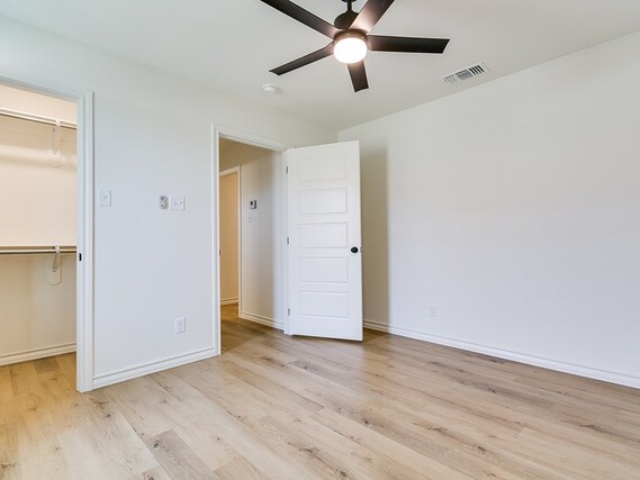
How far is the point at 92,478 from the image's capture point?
1.45 m

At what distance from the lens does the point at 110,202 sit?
7.99 feet

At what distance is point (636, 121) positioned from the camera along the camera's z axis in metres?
2.17

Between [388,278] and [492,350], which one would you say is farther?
[388,278]

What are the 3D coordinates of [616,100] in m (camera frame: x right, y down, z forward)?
(2.09, -0.98, 2.24)

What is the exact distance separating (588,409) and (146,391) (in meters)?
2.80

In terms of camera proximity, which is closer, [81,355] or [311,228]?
[81,355]

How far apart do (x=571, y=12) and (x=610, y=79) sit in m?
0.64

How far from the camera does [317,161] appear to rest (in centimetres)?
346

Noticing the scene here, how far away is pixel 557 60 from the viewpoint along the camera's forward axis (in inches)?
97.3

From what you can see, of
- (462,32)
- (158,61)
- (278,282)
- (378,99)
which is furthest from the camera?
(278,282)

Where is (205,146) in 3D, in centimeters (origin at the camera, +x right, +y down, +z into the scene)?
(-99, -81, 292)

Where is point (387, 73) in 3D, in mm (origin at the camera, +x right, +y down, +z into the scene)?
(562, -1376, 2710)

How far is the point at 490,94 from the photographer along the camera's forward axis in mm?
2839

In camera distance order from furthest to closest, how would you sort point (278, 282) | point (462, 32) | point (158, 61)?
point (278, 282)
point (158, 61)
point (462, 32)

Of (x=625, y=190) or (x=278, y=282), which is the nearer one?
(x=625, y=190)

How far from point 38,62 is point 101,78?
337 mm

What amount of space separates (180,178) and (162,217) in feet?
1.19

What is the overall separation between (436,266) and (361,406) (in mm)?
1673

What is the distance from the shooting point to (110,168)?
8.01ft

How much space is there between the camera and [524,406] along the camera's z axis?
6.45 ft

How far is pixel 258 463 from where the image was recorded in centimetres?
152

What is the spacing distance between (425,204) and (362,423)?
2185mm
